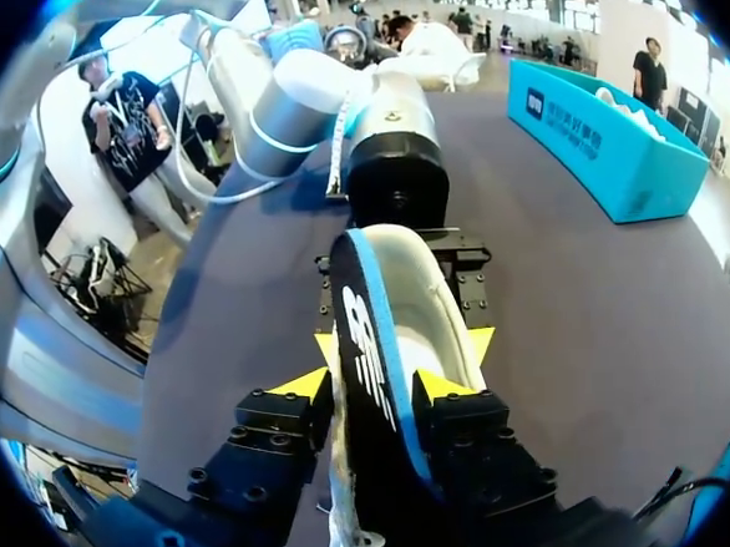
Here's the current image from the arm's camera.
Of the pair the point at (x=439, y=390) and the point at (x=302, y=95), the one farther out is the point at (x=302, y=95).
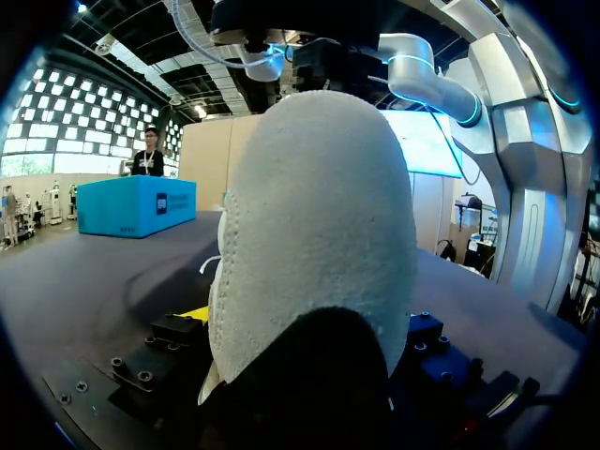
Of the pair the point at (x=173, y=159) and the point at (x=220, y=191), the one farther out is the point at (x=173, y=159).
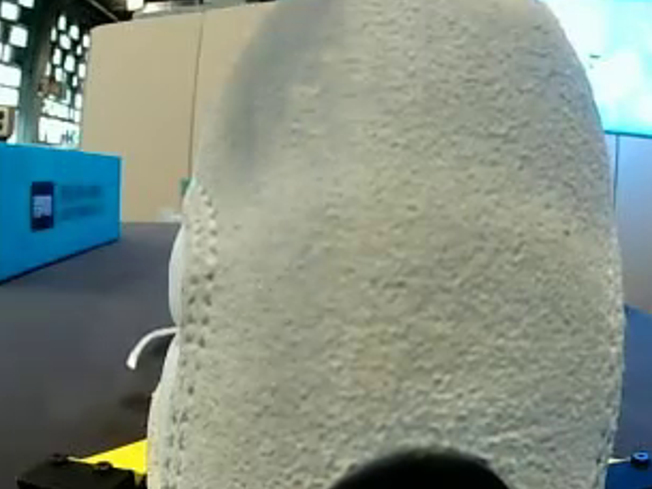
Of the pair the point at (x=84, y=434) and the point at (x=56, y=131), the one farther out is the point at (x=56, y=131).
